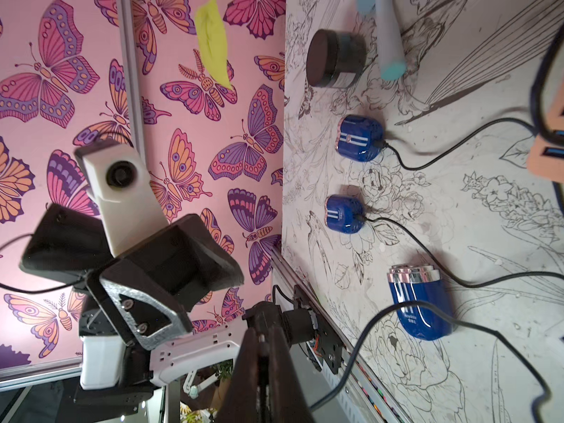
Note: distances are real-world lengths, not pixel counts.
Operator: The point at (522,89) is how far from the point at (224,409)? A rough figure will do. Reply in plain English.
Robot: The Euclidean distance from the point at (224,409) to the point at (522,89) measures 27 centimetres.
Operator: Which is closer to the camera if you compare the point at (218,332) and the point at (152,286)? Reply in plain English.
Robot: Comparing how far the point at (218,332) and the point at (152,286) are from the camera, the nearer is the point at (152,286).
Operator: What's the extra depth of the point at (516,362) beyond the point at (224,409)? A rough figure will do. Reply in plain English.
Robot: The extra depth of the point at (516,362) over the point at (224,409) is 15 centimetres.
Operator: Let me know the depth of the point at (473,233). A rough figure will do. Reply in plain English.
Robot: The depth of the point at (473,233) is 23 centimetres.
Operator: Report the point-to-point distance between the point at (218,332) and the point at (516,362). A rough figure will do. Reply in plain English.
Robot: The point at (516,362) lies at a distance from the point at (218,332) of about 42 centimetres.
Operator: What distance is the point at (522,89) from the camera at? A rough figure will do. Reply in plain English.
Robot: From where the picture was taken, the point at (522,89) is about 19 centimetres away.
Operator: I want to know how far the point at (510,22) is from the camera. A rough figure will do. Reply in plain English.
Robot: In camera coordinates, the point at (510,22) has a depth of 20 centimetres.
